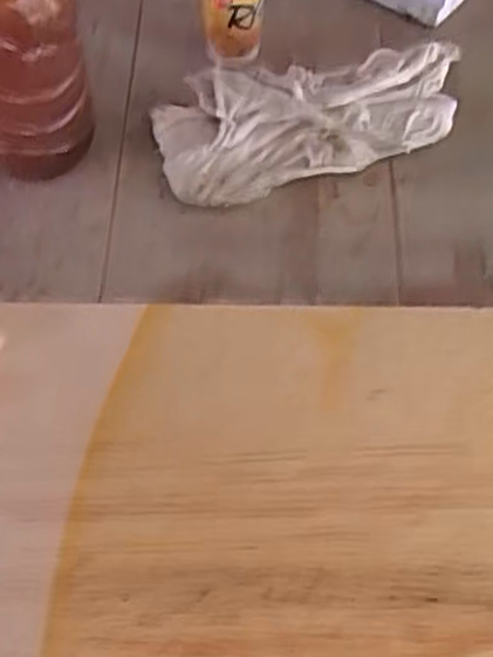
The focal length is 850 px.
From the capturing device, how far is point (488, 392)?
47.7 centimetres

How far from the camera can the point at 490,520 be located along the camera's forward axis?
43.7cm

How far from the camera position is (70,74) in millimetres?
566

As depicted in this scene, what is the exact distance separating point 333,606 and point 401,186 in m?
0.330

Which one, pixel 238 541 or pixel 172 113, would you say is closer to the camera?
pixel 238 541

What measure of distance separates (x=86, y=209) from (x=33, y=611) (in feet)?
0.967

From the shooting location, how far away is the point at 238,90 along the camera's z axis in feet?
1.989

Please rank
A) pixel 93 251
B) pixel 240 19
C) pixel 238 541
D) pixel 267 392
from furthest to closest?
pixel 240 19, pixel 93 251, pixel 267 392, pixel 238 541

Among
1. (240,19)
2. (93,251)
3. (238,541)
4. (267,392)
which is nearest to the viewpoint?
(238,541)

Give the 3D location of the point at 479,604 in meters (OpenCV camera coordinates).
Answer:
(0.115, 0.136, 0.413)

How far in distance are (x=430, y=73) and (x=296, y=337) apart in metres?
0.249

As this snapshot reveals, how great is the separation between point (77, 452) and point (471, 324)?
0.239m

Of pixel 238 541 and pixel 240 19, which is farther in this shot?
pixel 240 19

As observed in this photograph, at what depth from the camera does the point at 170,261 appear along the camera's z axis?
585 mm

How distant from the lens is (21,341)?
492 mm

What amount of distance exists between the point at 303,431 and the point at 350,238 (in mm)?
191

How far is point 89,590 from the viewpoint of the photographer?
41.6 cm

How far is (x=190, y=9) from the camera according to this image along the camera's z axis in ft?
2.416

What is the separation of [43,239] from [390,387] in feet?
0.861

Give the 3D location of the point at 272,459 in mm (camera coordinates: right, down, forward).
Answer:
(14, 71, 456)

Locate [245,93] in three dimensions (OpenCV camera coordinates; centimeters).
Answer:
(-0.1, -16.3, 60.3)

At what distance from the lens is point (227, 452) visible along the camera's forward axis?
45.7 cm

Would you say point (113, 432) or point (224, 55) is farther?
point (224, 55)
